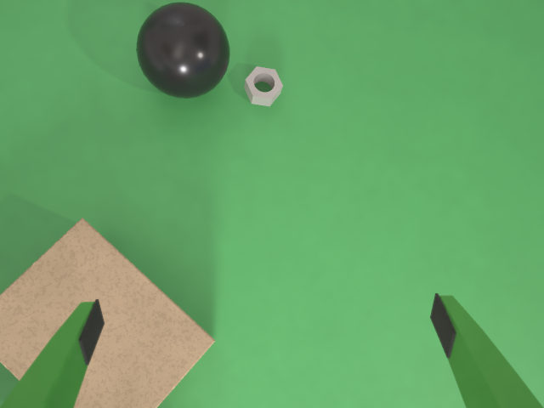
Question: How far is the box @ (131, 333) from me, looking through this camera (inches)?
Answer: It's roughly 11.3 in from the lens.

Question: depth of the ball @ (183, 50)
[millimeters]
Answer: About 321 mm from the camera.

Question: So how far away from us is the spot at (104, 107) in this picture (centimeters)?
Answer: Maybe 37.0 cm.

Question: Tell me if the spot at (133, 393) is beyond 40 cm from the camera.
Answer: nope

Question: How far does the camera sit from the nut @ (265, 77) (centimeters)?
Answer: Somewhere near 38.6 cm.

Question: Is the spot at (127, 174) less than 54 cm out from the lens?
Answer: yep

